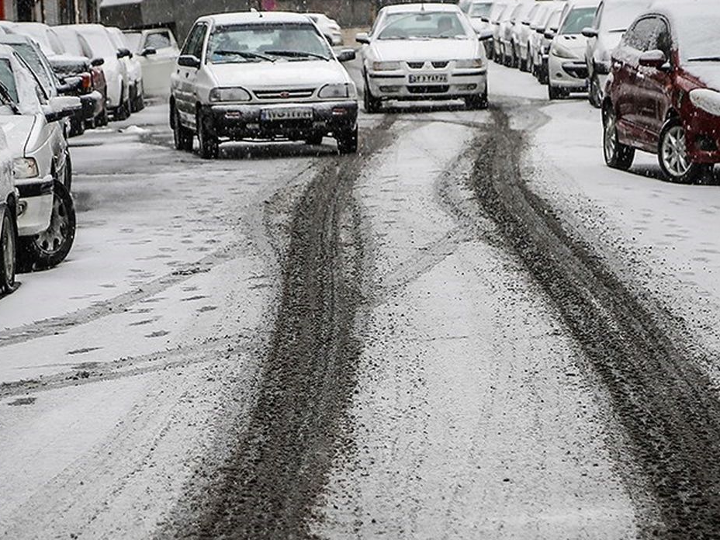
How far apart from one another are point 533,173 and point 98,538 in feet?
44.3

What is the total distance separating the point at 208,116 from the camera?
73.1 ft

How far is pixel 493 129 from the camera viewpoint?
25803 mm

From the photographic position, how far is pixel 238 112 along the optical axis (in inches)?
868

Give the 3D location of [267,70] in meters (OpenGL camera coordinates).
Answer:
(-1.06, 2.27, -22.44)

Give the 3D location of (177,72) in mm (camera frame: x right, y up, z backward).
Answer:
(-2273, 2456, -24500)

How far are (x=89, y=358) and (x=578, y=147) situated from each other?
13803 mm

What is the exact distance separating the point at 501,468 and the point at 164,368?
2.61m

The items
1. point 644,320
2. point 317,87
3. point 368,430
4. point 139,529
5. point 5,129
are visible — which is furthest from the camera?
point 317,87

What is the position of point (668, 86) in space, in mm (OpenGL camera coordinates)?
(2881, 1714, -18414)

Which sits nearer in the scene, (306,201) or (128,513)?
(128,513)

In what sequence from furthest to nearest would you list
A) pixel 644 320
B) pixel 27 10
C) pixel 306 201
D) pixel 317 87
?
pixel 27 10
pixel 317 87
pixel 306 201
pixel 644 320

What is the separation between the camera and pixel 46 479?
22.6ft

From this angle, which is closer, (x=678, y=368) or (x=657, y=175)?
(x=678, y=368)

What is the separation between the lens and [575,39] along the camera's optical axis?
32262mm

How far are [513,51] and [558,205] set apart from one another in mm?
31457

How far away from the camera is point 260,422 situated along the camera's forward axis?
307 inches

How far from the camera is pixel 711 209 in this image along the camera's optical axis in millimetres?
15747

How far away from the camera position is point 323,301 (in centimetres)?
1111

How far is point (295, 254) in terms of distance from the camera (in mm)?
13430

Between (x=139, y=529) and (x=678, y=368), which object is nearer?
(x=139, y=529)

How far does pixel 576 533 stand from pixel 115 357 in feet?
12.9

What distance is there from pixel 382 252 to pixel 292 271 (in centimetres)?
97
